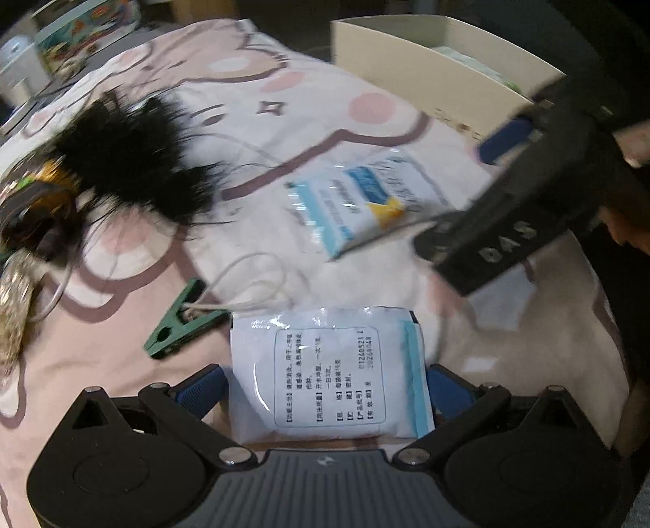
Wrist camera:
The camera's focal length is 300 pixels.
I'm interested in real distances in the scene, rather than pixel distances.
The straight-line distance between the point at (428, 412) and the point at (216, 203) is eighteen centimetres.
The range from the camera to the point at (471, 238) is nine centimetres.
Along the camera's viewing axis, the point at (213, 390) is twelve centimetres out.
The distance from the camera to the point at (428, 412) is twelve centimetres.
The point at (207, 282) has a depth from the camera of seventeen centimetres.
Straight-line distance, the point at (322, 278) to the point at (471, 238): nine centimetres.
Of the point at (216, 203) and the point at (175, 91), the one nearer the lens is the point at (216, 203).
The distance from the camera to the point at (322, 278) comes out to seventeen centimetres.
